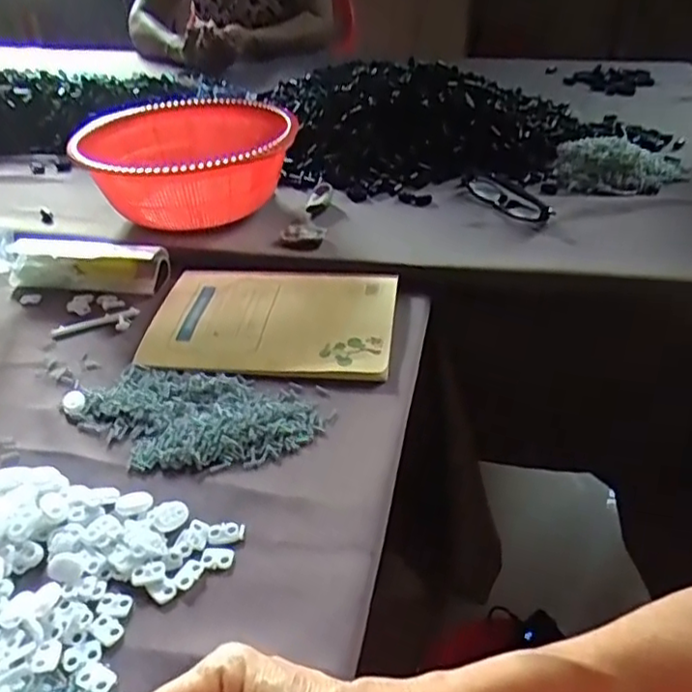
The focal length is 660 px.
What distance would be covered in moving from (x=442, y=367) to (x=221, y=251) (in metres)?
0.26

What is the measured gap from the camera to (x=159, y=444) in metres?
0.46

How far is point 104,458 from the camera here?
46.0 centimetres

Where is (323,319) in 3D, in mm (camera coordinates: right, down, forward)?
(-20, -23, 578)

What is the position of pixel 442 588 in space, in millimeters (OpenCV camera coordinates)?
(128, 323, 884)

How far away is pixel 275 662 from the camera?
0.27m

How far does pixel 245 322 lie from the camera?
0.57m

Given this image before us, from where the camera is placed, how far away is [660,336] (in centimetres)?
55.9

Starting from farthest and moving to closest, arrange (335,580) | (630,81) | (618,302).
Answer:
1. (630,81)
2. (618,302)
3. (335,580)

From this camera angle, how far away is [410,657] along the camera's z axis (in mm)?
895

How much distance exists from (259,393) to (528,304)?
0.815 feet

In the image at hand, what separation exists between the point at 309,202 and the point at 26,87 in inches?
22.21

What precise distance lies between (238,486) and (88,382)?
0.589ft

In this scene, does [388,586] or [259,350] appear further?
[388,586]

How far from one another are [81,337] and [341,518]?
0.31 m

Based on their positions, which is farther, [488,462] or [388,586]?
[388,586]

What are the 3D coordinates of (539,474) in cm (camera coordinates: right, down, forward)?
(23.2, 15.3, 79.2)

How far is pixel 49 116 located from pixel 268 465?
0.77 m

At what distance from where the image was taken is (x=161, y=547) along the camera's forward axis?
38.9cm

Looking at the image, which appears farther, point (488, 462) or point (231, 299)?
point (488, 462)

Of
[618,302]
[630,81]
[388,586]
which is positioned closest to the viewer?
[618,302]

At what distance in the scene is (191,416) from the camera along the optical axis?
18.94 inches

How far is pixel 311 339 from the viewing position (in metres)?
0.56
